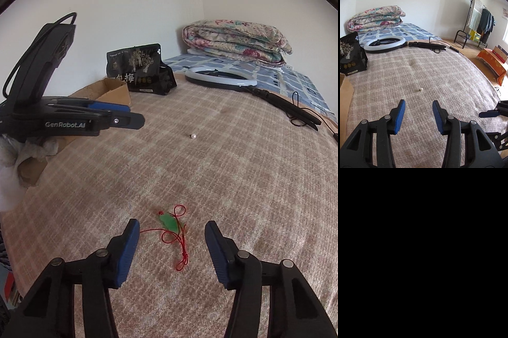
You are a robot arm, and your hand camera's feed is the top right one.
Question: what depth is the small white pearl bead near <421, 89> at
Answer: Roughly 0.222 metres.

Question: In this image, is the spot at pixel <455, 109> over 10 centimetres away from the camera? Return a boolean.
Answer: True

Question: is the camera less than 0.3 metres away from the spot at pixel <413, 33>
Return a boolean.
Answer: False

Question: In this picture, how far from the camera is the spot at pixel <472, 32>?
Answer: Roughly 1.459 metres.

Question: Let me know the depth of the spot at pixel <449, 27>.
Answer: Roughly 1.576 metres.

